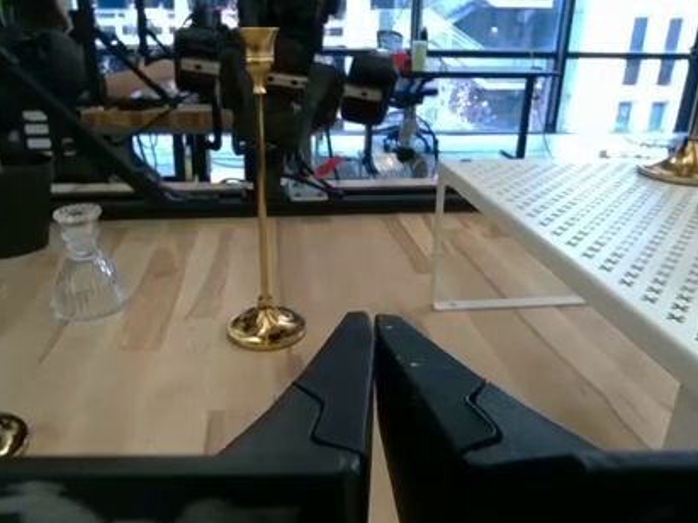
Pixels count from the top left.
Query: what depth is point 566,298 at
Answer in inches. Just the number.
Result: 21.1
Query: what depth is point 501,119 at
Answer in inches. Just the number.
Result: 136.8
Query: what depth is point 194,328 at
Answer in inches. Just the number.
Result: 18.4
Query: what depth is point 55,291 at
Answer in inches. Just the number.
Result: 19.0
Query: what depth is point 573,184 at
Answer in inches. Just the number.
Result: 15.9
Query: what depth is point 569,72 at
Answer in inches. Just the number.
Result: 138.8
